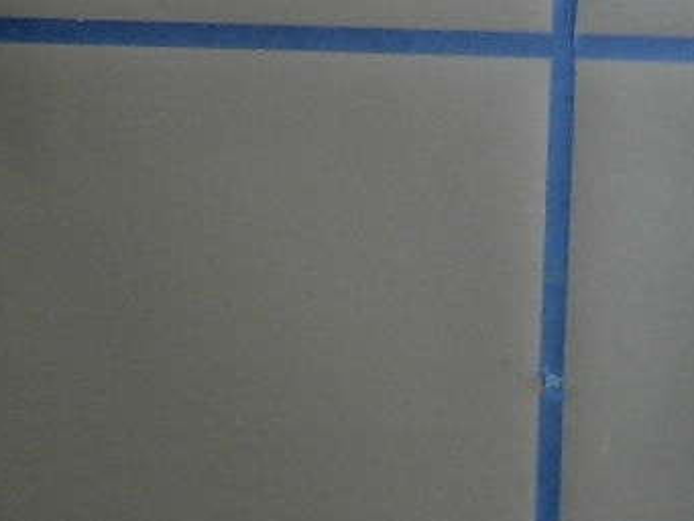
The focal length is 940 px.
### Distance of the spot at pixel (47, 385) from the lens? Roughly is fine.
0.40 m.

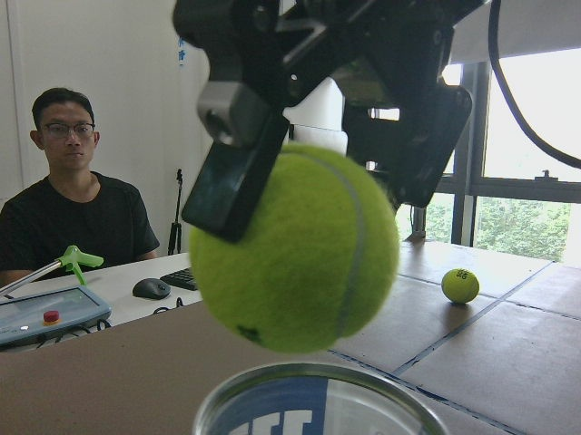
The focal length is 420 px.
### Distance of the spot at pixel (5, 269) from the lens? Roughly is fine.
1.23 m.

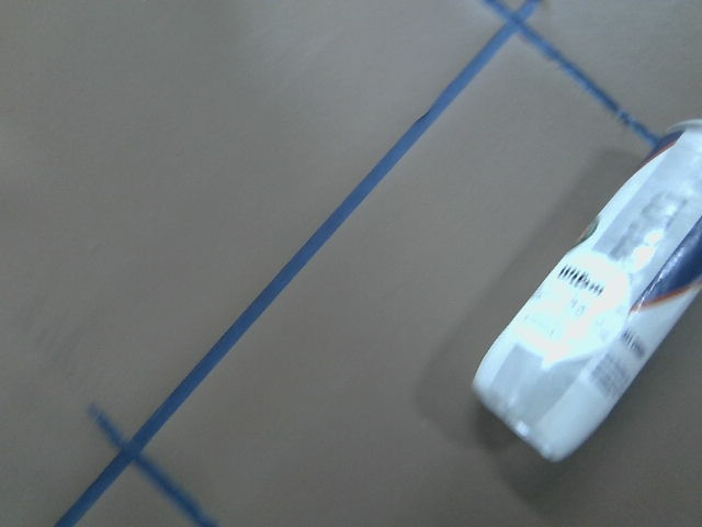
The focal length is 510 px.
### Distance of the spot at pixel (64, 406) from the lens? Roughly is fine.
0.34 m.

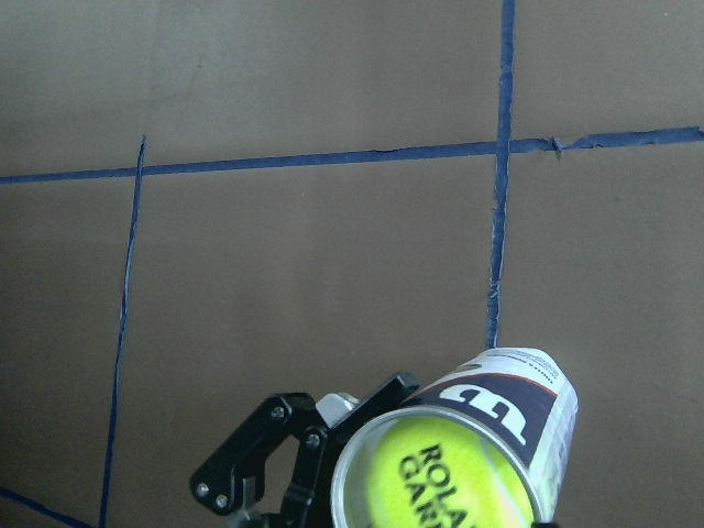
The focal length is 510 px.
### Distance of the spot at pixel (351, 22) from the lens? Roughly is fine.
0.46 m.

